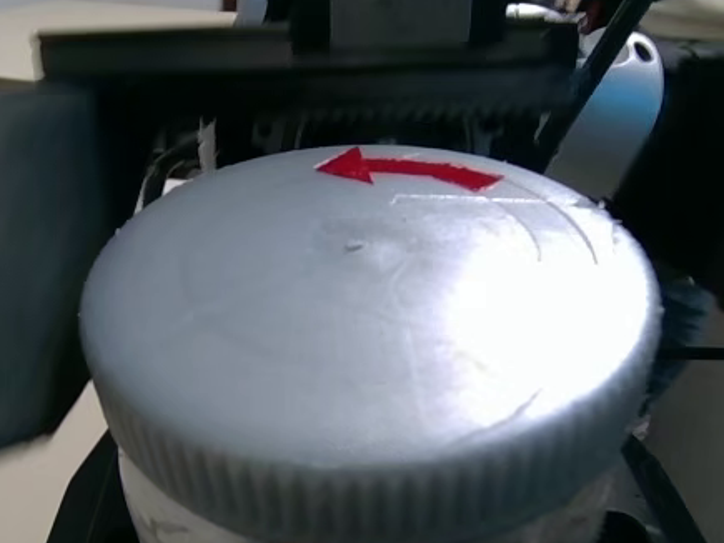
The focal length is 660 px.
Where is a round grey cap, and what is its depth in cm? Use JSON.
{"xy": [371, 347], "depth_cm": 6.3}
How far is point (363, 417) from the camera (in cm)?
5.7
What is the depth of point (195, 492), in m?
0.06
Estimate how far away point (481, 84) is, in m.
0.11
